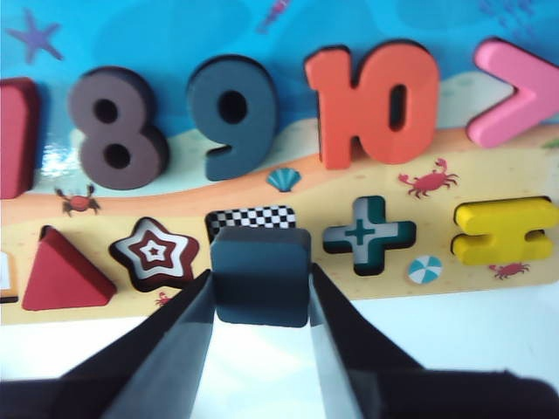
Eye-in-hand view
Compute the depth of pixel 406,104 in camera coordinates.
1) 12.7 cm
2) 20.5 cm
1

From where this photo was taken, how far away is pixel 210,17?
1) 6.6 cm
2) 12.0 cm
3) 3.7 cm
2

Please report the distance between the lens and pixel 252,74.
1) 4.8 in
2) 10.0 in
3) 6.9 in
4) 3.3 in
1

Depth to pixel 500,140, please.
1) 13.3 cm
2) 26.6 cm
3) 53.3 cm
1

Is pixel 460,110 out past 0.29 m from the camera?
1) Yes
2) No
2

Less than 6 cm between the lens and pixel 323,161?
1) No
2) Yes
1

